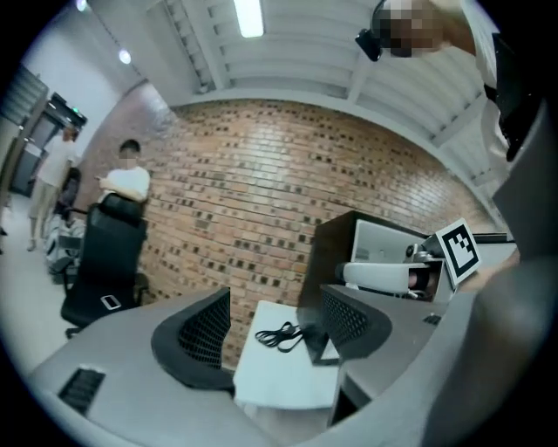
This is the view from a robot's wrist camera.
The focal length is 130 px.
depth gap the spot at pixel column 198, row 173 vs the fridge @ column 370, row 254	0.398 meters.
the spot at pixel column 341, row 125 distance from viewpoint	1.022 meters.
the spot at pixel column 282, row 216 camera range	0.859 meters.
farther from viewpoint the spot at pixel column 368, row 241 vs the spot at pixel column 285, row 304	The spot at pixel column 285, row 304.
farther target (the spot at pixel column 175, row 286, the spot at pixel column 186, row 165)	The spot at pixel column 186, row 165.
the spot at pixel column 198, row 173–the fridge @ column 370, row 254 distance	1.272 meters.
